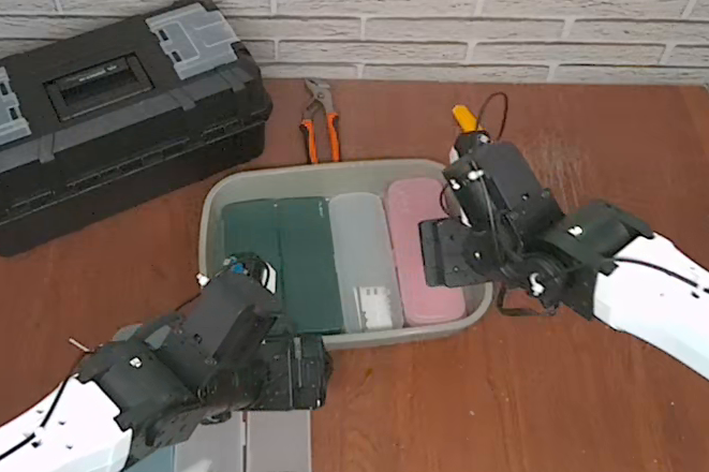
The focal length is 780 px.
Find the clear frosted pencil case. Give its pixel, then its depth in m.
(364, 281), 0.995 m
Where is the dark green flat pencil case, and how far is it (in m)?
(309, 284), 0.979 m
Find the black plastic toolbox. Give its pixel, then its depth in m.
(46, 148), 0.930 m
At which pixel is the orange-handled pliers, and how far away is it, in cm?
(320, 106), 119.9 cm
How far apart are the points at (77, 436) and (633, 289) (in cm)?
39.4
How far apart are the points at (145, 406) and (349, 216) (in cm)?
54.8
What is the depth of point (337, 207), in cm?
106.8
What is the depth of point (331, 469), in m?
0.861
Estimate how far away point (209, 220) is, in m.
1.008
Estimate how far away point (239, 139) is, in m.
1.050
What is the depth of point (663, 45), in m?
1.218
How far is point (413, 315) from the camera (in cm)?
94.4
